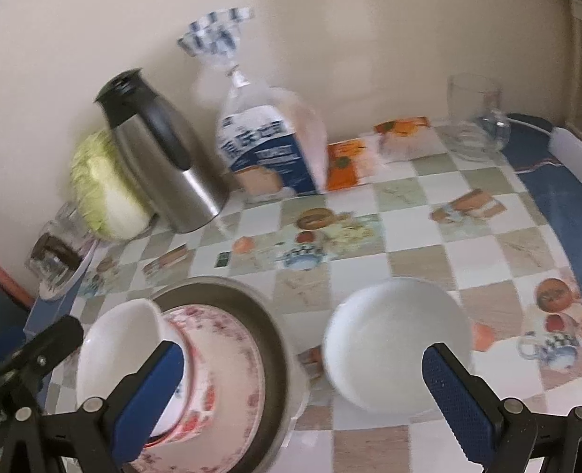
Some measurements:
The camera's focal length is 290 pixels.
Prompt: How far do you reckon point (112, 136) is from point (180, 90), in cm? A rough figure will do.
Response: 15 cm

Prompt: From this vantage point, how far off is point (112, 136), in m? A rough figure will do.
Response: 0.36 m

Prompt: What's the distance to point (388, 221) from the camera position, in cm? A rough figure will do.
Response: 34 cm

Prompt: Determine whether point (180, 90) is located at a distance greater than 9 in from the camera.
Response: yes

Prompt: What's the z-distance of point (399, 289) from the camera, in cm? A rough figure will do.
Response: 23 cm

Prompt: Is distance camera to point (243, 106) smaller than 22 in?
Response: yes

